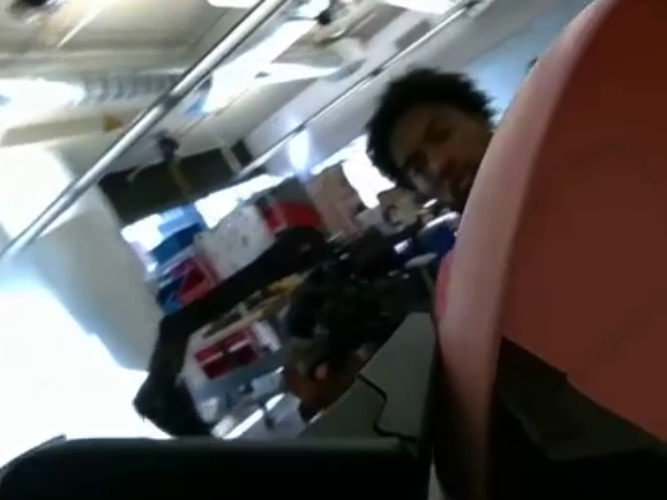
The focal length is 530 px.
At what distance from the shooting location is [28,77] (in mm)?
2321

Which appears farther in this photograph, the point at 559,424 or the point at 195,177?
the point at 195,177

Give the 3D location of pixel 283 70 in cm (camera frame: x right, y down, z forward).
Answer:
(-30.7, -113.3, 337.0)

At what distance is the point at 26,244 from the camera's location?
2.976 m

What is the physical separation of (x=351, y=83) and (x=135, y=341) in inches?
87.73

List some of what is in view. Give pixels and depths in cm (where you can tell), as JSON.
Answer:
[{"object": "plate", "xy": [635, 195], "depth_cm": 15.1}, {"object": "person", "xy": [430, 137]}]

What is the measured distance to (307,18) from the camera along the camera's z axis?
291.8 centimetres

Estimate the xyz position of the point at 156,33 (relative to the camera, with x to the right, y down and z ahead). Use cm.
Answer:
(-87.9, -109.0, 274.6)

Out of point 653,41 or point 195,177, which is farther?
point 195,177

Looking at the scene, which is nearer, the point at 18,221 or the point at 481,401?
the point at 481,401

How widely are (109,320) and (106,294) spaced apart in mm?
152

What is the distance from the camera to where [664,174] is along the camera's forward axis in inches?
6.19

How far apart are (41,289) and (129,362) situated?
2.010 feet

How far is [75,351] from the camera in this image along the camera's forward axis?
3072mm

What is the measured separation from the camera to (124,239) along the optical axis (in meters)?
3.301

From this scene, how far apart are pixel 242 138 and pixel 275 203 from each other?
143.6cm

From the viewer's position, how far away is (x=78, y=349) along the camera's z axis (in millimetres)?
3082

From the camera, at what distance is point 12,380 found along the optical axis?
2912 mm
